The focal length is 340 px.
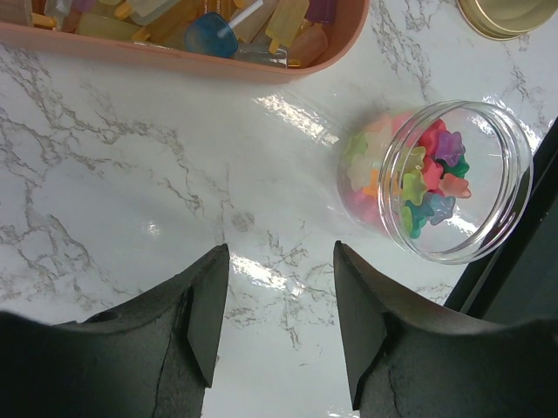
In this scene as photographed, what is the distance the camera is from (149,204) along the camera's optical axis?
0.624 ft

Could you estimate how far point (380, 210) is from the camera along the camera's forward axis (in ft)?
0.561

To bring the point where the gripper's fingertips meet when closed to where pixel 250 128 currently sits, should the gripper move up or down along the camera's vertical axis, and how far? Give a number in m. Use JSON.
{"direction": "up", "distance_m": 0.066}

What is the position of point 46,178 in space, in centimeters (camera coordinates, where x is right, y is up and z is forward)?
(-12.2, 1.7, 17.4)

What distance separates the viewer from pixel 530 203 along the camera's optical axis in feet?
0.887

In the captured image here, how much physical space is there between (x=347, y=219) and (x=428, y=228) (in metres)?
0.064

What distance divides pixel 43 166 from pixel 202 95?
0.090m

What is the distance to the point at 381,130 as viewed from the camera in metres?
0.195

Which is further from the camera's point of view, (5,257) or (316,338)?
(316,338)

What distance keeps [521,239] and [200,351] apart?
276 millimetres

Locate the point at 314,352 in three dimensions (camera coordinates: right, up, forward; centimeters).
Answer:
(2.1, -9.9, 23.7)

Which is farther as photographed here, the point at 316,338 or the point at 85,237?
the point at 316,338

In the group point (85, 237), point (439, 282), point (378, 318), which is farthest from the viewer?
point (439, 282)

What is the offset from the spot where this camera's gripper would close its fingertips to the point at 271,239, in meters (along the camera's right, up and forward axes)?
(-0.006, 0.001, 0.064)

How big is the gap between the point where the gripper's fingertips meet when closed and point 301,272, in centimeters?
7.7

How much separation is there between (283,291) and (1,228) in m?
0.159

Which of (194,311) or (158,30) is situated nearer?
(194,311)

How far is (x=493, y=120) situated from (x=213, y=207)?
0.158 metres

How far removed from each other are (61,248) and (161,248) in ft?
0.169

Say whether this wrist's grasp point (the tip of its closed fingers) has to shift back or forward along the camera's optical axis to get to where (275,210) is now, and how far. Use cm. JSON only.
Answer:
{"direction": "forward", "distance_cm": 6.1}

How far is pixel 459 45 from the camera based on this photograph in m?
0.221

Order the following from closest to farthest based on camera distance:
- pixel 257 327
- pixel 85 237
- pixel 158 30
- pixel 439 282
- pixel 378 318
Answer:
pixel 378 318 → pixel 158 30 → pixel 85 237 → pixel 257 327 → pixel 439 282

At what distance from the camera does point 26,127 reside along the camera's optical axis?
0.168m

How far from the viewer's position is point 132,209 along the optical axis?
18.8cm

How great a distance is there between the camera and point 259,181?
8.03 inches

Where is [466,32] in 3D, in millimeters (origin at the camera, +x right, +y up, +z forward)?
(119, 116, 221)

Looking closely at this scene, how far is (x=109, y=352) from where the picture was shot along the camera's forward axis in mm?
49
